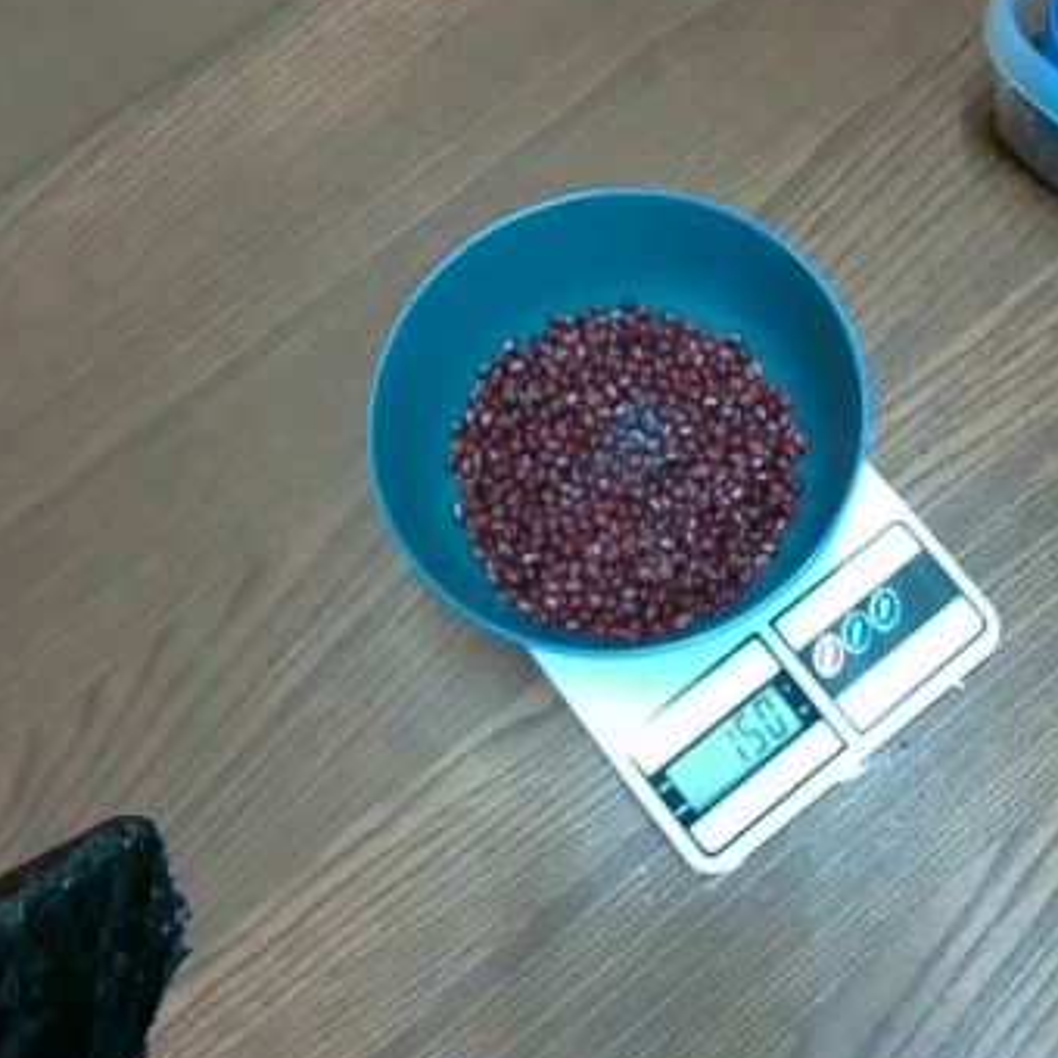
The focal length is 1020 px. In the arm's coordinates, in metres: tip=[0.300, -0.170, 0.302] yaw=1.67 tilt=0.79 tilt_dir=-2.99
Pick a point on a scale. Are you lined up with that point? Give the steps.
Scale: pixel (739, 720)
Spot straight below the gripper: (707, 874)
Error right in the picture: about 0.012 m
Error up in the picture: about 0.056 m
Picture right, in the arm's axes = (cos(yaw), sin(yaw)) = (cos(1.67), sin(1.67)) = (-0.099, 0.995)
Picture up, in the arm's axes = (-sin(yaw), cos(yaw)) = (-0.995, -0.099)
Move = error right * picture right + error up * picture up = 0.012 * (-0.099, 0.995) + 0.056 * (-0.995, -0.099) = (-0.057, 0.006) m
Target = tip + move = (0.300, -0.170) + (-0.057, 0.006) = (0.243, -0.164) m
Length of the move = sqrt((-0.057)^2 + 0.006^2) = 0.057 m
Lined up (within 0.02 m)? 0.057 >= 0.02, so no
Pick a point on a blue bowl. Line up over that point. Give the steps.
Blue bowl: pixel (599, 247)
Spot straight below the gripper: (707, 874)
Error right in the picture: about -0.040 m
Error up in the picture: about 0.223 m
Picture right, in the arm's axes = (cos(yaw), sin(yaw)) = (cos(1.67), sin(1.67)) = (-0.099, 0.995)
Picture up, in the arm's axes = (-sin(yaw), cos(yaw)) = (-0.995, -0.099)
Move = error right * picture right + error up * picture up = -0.040 * (-0.099, 0.995) + 0.223 * (-0.995, -0.099) = (-0.218, -0.062) m
Target = tip + move = (0.300, -0.170) + (-0.218, -0.062) = (0.082, -0.232) m
Length of the move = sqrt((-0.218)^2 + (-0.062)^2) = 0.227 m
Already lined up (within 0.02 m)? 0.227 >= 0.02, so no
